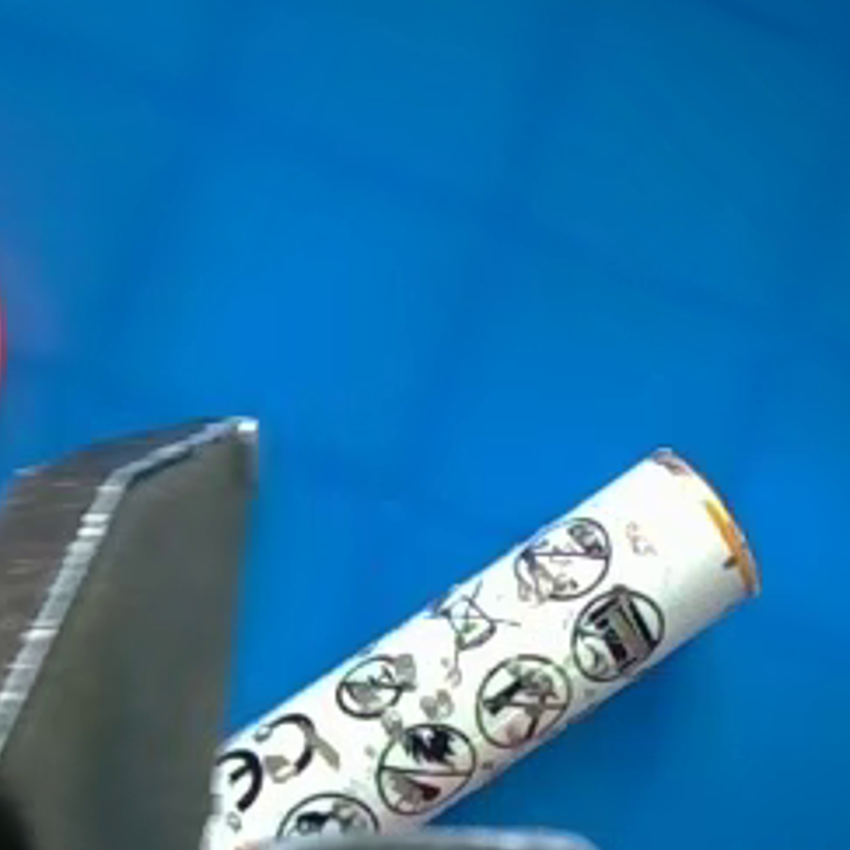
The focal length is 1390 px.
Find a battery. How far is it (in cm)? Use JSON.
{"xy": [480, 662], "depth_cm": 12.6}
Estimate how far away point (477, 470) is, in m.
0.137
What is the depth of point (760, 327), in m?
0.145
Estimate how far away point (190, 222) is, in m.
0.132
